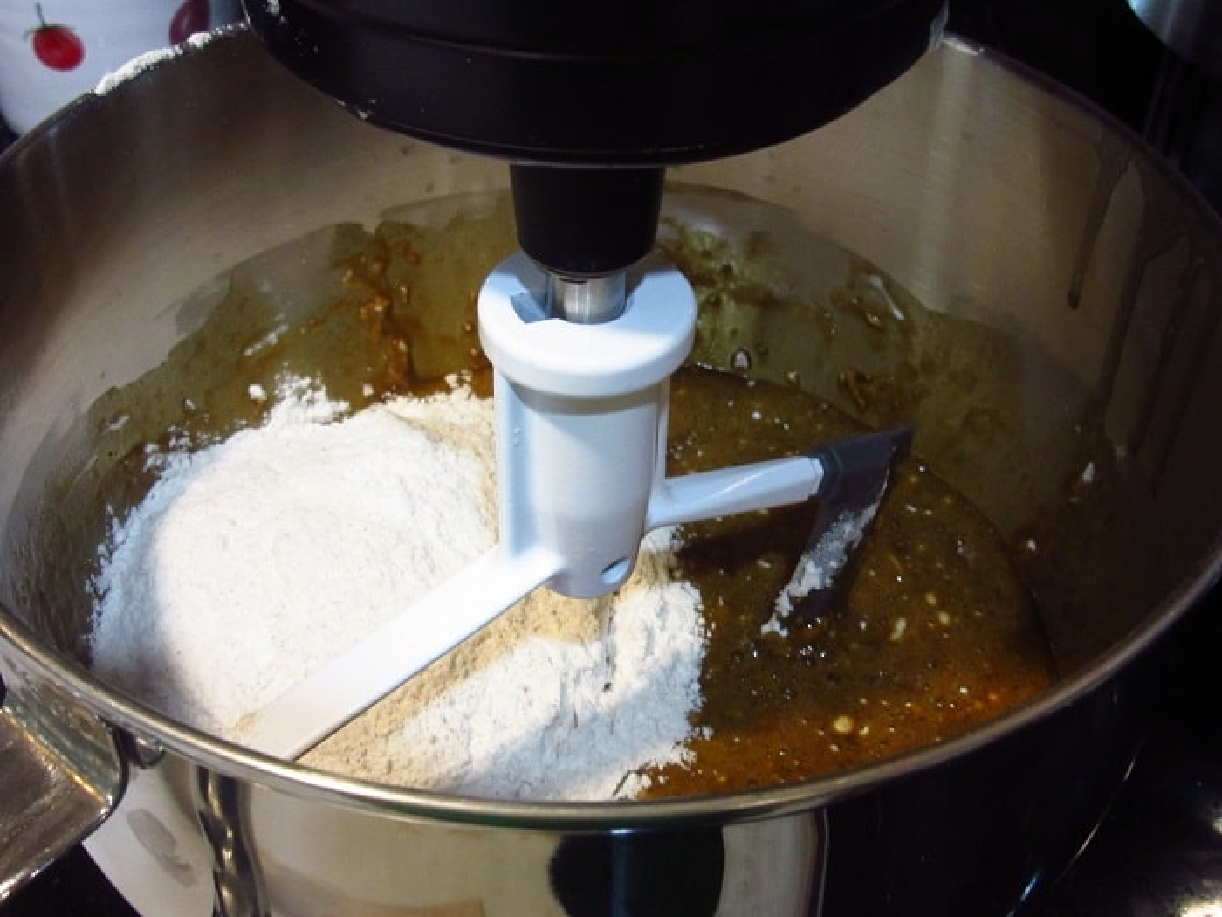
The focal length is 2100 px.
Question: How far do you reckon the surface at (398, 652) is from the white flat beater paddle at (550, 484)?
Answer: 4.6 cm.

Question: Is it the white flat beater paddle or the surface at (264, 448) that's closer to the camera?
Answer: The white flat beater paddle.

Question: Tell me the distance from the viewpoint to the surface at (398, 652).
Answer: 40.4 cm.

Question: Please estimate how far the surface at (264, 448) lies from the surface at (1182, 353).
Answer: 22.2 cm.

